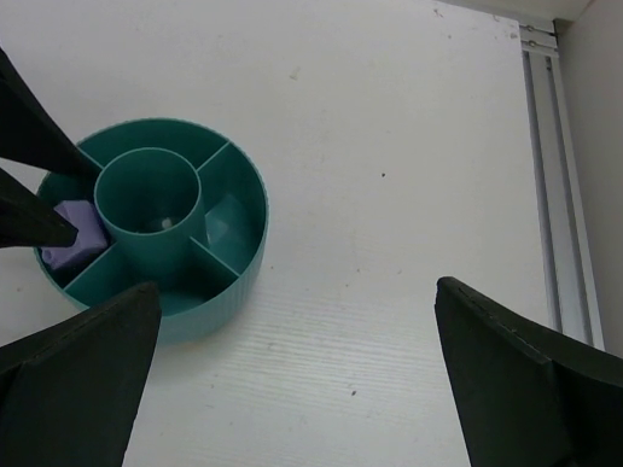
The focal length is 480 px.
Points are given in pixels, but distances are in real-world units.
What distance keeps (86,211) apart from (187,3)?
0.34m

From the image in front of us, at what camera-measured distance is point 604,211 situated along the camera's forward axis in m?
0.49

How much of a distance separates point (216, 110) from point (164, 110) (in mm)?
49

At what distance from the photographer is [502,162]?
1.617 feet

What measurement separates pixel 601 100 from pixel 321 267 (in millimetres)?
395

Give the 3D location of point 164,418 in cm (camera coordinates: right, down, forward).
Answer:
(-10.5, 13.2, 34.3)

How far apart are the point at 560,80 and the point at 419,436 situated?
47.0 cm

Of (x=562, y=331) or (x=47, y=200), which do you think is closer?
(x=47, y=200)

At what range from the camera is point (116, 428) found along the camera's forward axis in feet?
0.38

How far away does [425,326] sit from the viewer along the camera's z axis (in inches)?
15.83

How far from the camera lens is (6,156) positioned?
0.27m

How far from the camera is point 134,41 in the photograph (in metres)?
0.49

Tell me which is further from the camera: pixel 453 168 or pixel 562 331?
pixel 453 168

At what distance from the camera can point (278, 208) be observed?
430 millimetres

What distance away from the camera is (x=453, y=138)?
49.9 centimetres

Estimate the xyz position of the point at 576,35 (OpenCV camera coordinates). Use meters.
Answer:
(0.351, -0.263, 0.621)

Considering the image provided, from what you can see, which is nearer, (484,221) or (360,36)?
(484,221)

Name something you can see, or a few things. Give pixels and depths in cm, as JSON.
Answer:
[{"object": "aluminium rail", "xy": [557, 176], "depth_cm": 50.7}]
